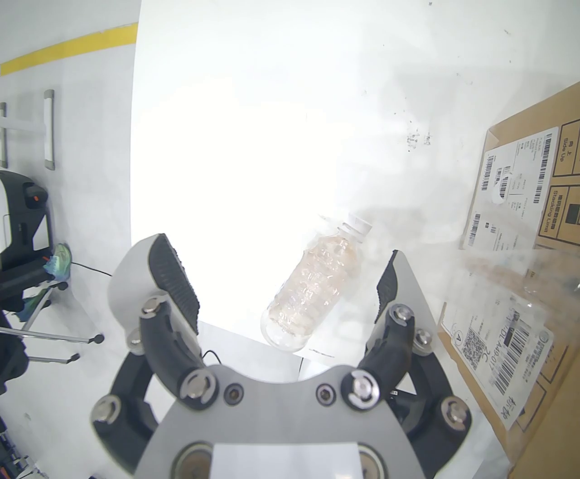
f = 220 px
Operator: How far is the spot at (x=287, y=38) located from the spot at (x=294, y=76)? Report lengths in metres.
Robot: about 0.046 metres
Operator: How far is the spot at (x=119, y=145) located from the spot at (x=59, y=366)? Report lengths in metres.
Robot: about 1.926 metres
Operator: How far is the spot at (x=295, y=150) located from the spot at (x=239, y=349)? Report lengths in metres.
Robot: about 1.107 metres
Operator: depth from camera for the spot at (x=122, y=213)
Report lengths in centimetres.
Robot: about 119.2 centimetres
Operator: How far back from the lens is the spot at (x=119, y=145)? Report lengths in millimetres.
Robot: about 1118 millimetres
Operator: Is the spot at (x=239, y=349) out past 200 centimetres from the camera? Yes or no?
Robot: no
